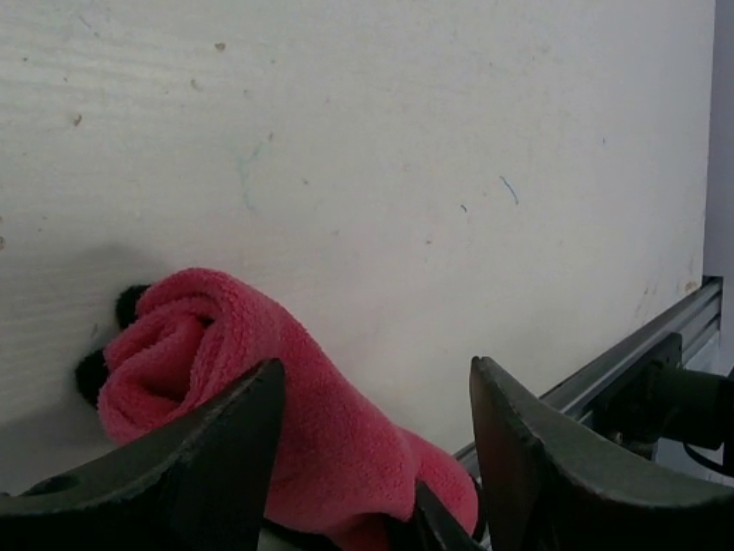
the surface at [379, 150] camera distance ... 22.7 centimeters
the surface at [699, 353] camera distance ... 60.7 centimeters
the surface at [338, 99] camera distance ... 20.9 centimeters
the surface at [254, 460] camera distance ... 11.7 centimeters
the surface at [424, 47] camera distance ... 24.1 centimeters
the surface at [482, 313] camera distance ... 29.1 centimeters
